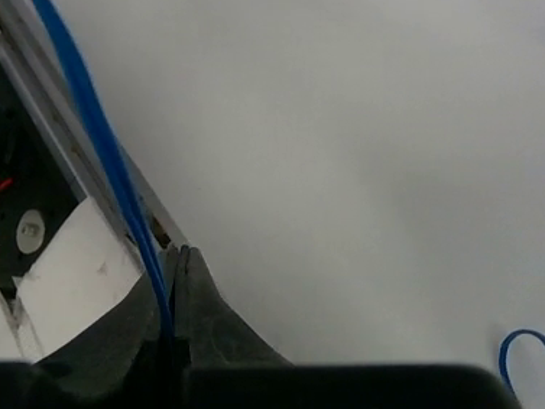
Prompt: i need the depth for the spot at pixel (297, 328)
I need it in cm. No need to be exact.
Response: 25 cm

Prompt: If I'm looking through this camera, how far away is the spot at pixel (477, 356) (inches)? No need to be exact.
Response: 8 in

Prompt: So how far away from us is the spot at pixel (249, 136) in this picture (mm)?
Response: 285 mm

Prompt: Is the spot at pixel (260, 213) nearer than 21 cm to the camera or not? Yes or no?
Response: No

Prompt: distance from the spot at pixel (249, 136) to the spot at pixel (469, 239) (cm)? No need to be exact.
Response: 12 cm

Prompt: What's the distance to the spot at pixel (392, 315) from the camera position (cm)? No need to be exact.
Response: 23 cm

